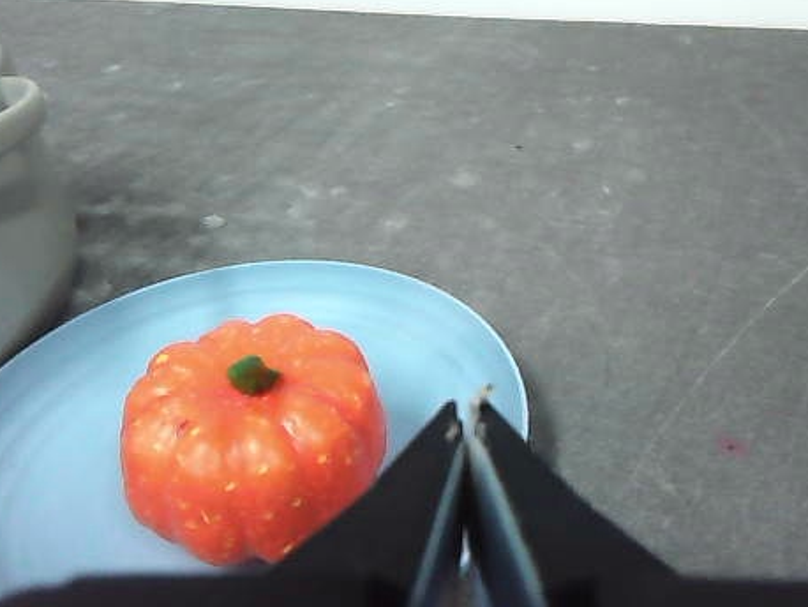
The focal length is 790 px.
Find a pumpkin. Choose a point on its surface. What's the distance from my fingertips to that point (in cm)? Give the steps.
Where the fingertips would meet: pixel (467, 421), depth ≈ 13.4 cm
Pumpkin: pixel (251, 434), depth ≈ 22.4 cm
Forward = object depth - fingertip depth = 22.4 - 13.4 = 9.0 cm
Right of the fingertips ≈ -6.1 cm
Down from the fingertips ≈ 2.1 cm
Total distance = √(forward² + right² + down²) = √(9.0² + (-6.1)² + 2.1²) = 11.1 cm
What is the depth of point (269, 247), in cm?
41.6
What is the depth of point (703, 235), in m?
0.410
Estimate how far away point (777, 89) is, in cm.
57.1
